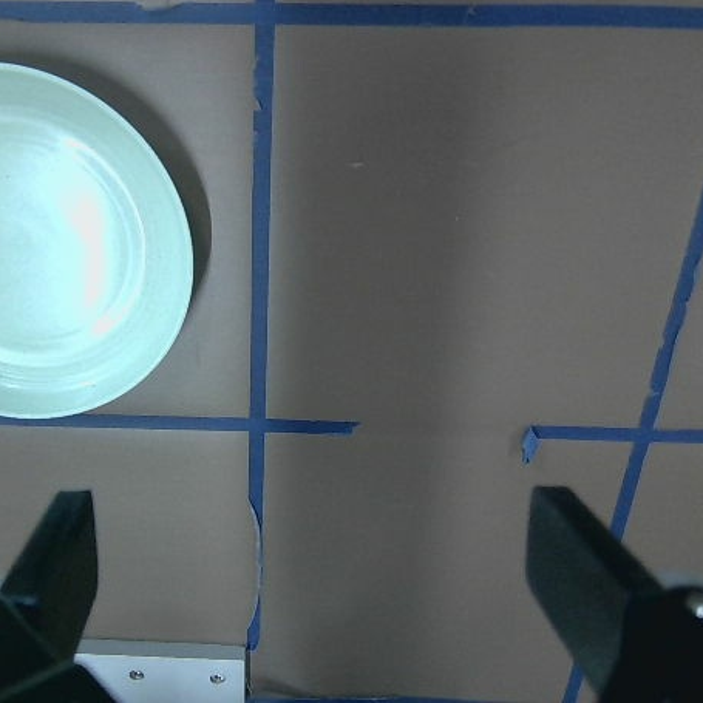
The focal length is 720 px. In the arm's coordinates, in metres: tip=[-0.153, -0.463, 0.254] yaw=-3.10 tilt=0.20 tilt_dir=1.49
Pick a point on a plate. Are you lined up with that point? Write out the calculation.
Plate: at (6, 232)
Spot straight below the gripper: (299, 216)
Error right in the image ≈ -0.161 m
Error up in the image ≈ -0.006 m
Image right, in the arm's axes = (cos(yaw), sin(yaw)) = (cos(-3.10), sin(-3.10)) = (-0.999, -0.042)
Image up, in the arm's axes = (-sin(yaw), cos(yaw)) = (0.042, -0.999)
Move = error right × image right + error up × image up = -0.161 × (-0.999, -0.042) + (-0.006) × (0.042, -0.999) = (0.161, 0.013) m
Goal = tip + move = (-0.153, -0.463) + (0.161, 0.013) = (0.008, -0.450) m
Length of the move = √(0.161² + 0.013²) = 0.162 m
Lined up (within 0.02 m)? 0.162 ≥ 0.02, so no
